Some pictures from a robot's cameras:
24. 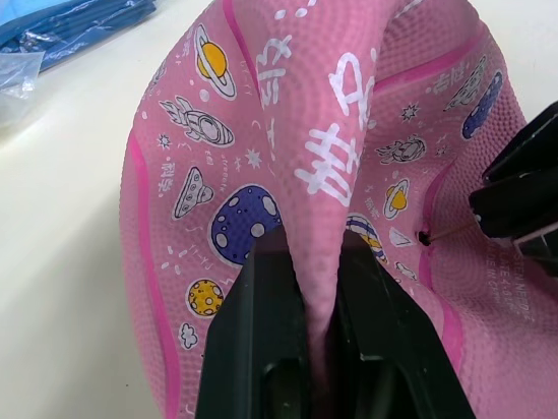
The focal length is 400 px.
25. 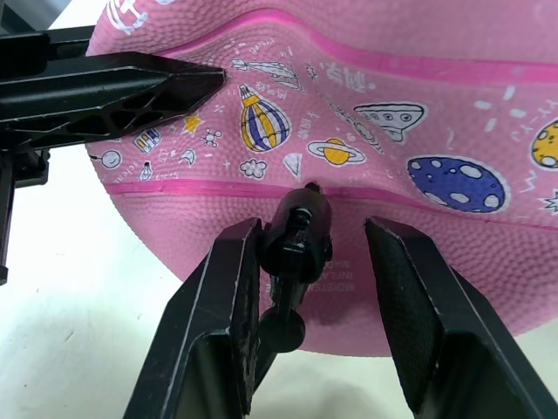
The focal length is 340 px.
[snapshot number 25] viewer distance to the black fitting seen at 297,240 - 87 millimeters
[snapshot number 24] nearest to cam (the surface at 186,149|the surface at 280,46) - The surface at 280,46
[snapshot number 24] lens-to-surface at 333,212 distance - 63 millimeters
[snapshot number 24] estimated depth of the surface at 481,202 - 127 millimeters
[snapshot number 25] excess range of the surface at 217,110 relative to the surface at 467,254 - 23 millimeters
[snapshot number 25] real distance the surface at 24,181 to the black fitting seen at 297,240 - 112 millimeters
